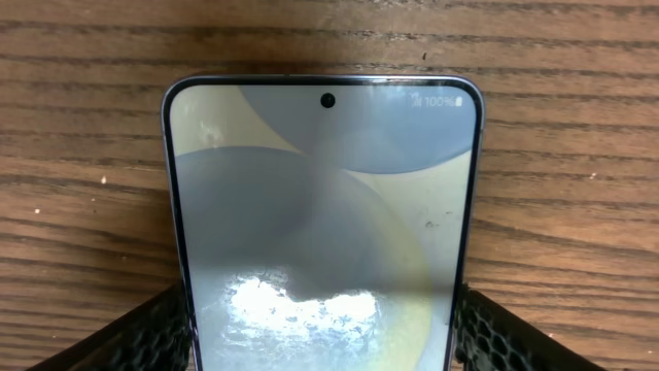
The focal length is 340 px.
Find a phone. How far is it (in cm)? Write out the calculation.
Location: (324, 196)
Edges: (174, 223), (469, 223)
Apparent size = 469 − 174 = 295 px
Physical size ≈ 8.0 cm
Distance from the camera = focal length × physical size / apparent size = 340 × 8.0 / 295 = 9.2 cm
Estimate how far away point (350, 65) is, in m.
0.083
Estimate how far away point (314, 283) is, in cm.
9.4
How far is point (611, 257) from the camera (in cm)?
10.6
